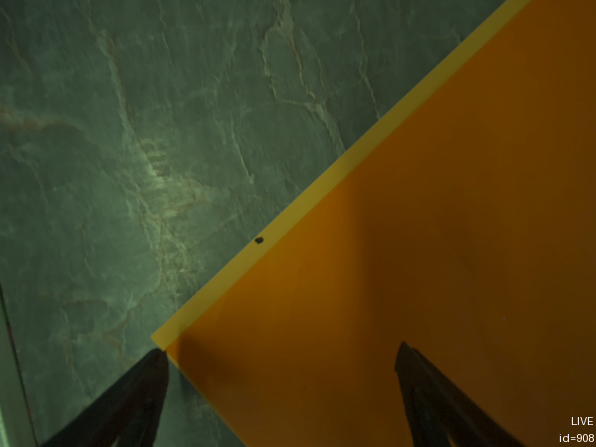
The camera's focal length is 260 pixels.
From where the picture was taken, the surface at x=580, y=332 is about 12.3 cm away.
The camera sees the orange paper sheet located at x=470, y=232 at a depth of 11.5 cm.
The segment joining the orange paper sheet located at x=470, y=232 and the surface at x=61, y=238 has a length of 16.7 cm.
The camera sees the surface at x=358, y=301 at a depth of 11.2 cm.
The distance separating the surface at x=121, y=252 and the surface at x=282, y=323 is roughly 7.0 cm.
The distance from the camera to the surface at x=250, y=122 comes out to 10.4 cm.
